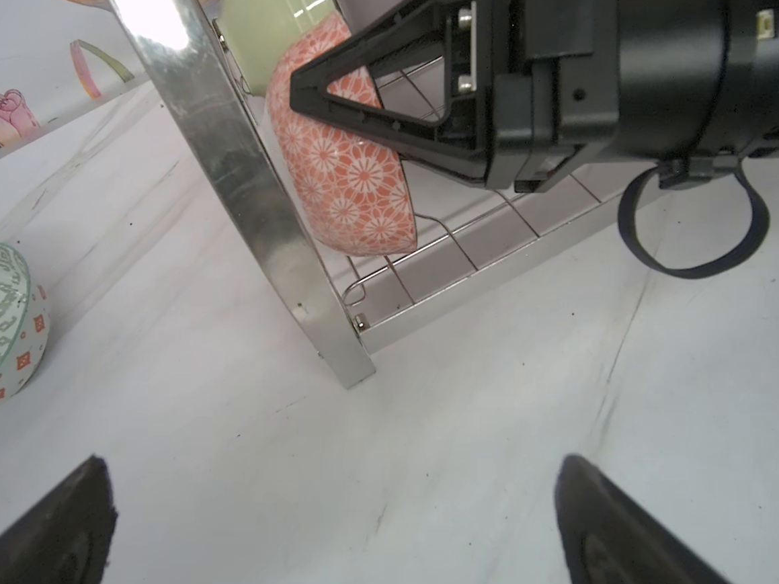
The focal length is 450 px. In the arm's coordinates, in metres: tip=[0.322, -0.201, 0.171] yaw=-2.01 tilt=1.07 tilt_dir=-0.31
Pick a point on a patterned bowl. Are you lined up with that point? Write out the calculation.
Patterned bowl: at (345, 169)
Where the gripper would land, going straight down: (403, 522)
Gap right in the picture ≈ -0.003 m
Gap up in the picture ≈ 0.115 m
Picture right, in the arm's axes = (cos(yaw), sin(yaw)) = (cos(-2.01), sin(-2.01)) = (-0.425, -0.905)
Picture up, in the arm's axes = (-sin(yaw), cos(yaw)) = (0.905, -0.425)
Move = gap right × picture right + gap up × picture up = -0.003 × (-0.425, -0.905) + 0.115 × (0.905, -0.425) = (0.105, -0.046) m
Target = tip + move = (0.322, -0.201) + (0.105, -0.046) = (0.427, -0.247) m
Distance to move = √(0.105² + (-0.046)²) = 0.115 m
Lined up (within 0.02 m)? 0.115 ≥ 0.02, so no
